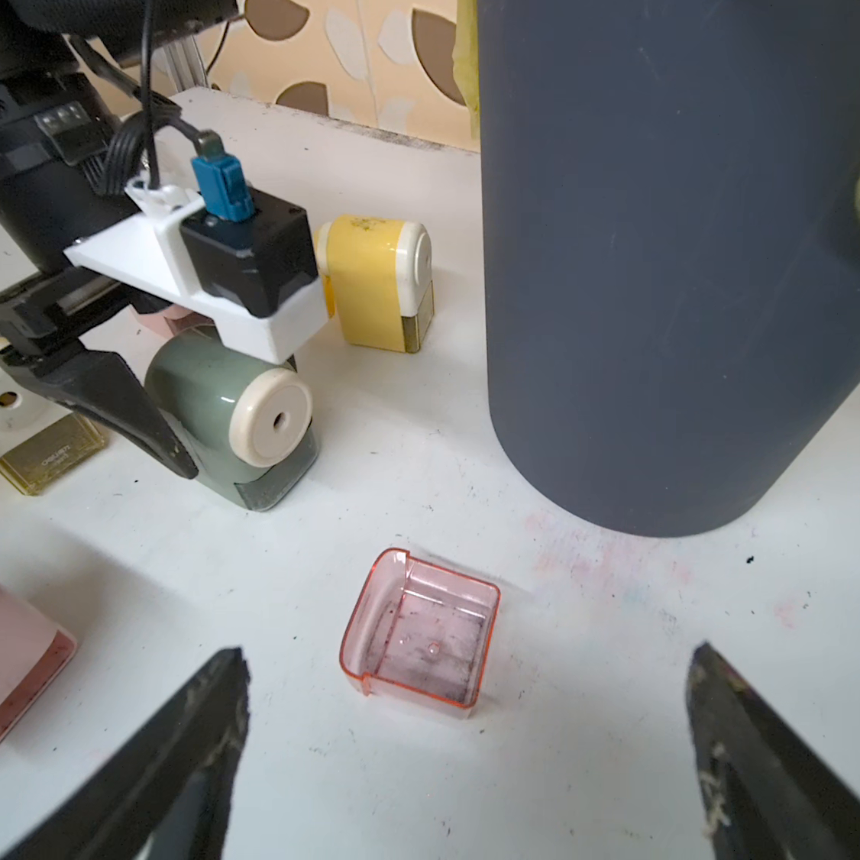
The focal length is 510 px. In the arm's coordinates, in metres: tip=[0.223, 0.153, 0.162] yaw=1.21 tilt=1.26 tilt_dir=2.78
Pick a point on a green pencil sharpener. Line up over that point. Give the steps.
Green pencil sharpener: pixel (231, 411)
Where the gripper would land: (469, 831)
Error right in the picture ≈ -0.114 m
Error up in the picture ≈ 0.132 m
Picture right, in the arm's axes = (cos(yaw), sin(yaw)) = (cos(1.21), sin(1.21)) = (0.353, 0.936)
Picture up, in the arm's axes = (-sin(yaw), cos(yaw)) = (-0.936, 0.353)
Move = error right × picture right + error up × picture up = -0.114 × (0.353, 0.936) + 0.132 × (-0.936, 0.353) = (-0.164, -0.060) m
New position = tip + move = (0.223, 0.153) + (-0.164, -0.060) = (0.059, 0.093) m
Distance to move = √((-0.164)² + (-0.060)²) = 0.175 m
Lined up to begin with (within 0.02 m)? 0.175 ≥ 0.02, so no
